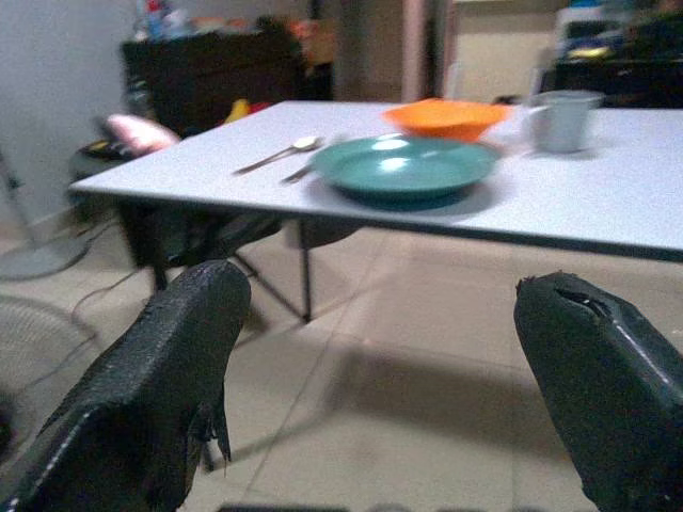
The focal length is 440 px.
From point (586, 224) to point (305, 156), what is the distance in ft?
1.34

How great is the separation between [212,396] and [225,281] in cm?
2.3

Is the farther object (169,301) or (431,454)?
(431,454)

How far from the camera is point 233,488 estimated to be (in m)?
0.92

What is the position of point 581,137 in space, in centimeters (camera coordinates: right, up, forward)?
(35.2, 17.9, 64.4)

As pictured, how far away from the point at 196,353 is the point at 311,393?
1099 millimetres

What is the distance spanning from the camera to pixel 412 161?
1.947 ft

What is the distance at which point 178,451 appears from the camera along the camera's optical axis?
0.221 ft

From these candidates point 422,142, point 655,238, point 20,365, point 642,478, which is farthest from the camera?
point 20,365

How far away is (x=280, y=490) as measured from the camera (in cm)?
90.4

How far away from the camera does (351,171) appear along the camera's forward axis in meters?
0.57

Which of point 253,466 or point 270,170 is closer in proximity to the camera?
point 270,170

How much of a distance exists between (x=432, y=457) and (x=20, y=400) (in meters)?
0.80

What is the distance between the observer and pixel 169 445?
6.5 cm

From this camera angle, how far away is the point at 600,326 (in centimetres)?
7.2

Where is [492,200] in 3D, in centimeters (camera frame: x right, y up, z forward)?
(16.9, 6.5, 49.9)

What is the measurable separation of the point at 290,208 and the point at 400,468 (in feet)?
2.24

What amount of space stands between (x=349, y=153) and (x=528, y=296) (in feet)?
1.73

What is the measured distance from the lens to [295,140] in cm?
78.1

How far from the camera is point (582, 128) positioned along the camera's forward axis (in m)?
0.64

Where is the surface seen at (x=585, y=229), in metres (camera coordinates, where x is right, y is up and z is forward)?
(0.235, 0.026, 0.423)

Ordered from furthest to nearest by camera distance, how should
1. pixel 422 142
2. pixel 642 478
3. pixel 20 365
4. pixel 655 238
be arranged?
pixel 20 365 > pixel 422 142 > pixel 655 238 > pixel 642 478

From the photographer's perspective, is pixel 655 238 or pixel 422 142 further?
pixel 422 142
